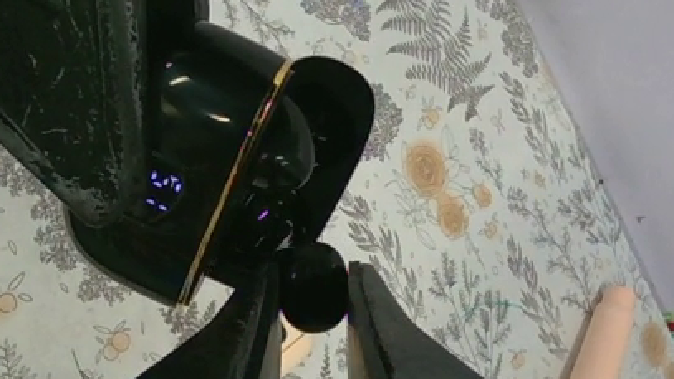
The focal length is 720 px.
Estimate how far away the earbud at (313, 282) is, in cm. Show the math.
Real span ≈ 1.8 cm
Opposite edges: (313, 242), (313, 331)
Span in the image = 331 − 242 = 89 px
Depth = focal length × real span / span in the image = 720 × 1.8 / 89 = 14.6 cm
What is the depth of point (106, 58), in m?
0.11
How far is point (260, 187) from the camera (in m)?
0.13
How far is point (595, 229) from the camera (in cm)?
62.0
